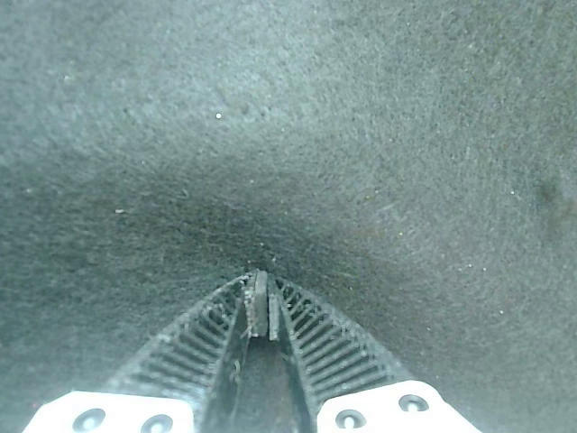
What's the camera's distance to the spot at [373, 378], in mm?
94 mm

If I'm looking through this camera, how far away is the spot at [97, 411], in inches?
3.1 in

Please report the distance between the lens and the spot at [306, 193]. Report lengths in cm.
14.1 cm

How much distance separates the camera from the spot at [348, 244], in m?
0.144 m

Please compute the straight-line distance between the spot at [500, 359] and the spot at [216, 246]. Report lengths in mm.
113 mm

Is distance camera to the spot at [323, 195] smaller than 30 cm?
yep

